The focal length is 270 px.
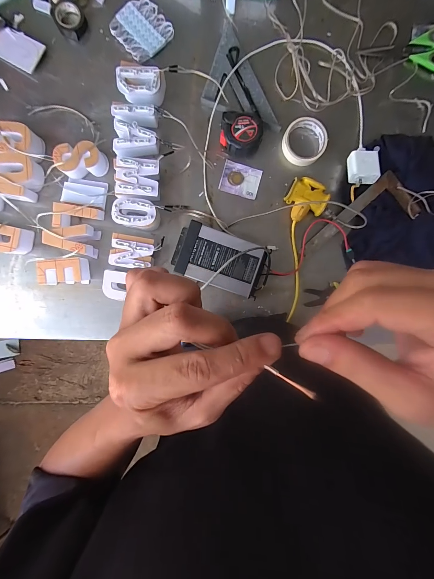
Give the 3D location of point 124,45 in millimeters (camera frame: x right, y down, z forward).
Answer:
(-194, -509, 561)

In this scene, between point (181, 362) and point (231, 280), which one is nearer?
point (181, 362)

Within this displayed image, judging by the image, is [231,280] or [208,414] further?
[231,280]

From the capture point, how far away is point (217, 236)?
1.790 feet

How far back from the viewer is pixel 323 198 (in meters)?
0.553

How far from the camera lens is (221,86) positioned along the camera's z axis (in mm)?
564

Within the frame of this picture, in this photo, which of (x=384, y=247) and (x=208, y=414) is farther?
(x=384, y=247)

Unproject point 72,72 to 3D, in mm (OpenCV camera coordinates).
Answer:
(-302, -454, 563)

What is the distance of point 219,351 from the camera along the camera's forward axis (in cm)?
14.0

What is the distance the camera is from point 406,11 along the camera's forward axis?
23.23 inches

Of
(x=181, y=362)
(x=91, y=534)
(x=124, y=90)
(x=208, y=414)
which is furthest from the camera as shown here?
(x=124, y=90)

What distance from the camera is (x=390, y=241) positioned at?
22.59 inches

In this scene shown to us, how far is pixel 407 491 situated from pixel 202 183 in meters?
0.579

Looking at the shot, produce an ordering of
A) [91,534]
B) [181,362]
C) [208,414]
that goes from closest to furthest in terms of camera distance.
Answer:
[181,362], [208,414], [91,534]

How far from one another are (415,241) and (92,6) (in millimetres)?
836

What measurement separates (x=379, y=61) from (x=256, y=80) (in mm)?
285

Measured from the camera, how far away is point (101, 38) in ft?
1.846

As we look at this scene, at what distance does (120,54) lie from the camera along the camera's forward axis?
0.568 metres

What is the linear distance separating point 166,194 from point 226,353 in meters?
0.508

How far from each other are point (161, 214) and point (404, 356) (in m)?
0.525

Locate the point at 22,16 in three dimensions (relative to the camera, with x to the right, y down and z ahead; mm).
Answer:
(-398, -558, 551)

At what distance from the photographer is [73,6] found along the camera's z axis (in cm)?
55.4

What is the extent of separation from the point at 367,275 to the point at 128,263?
0.464 m
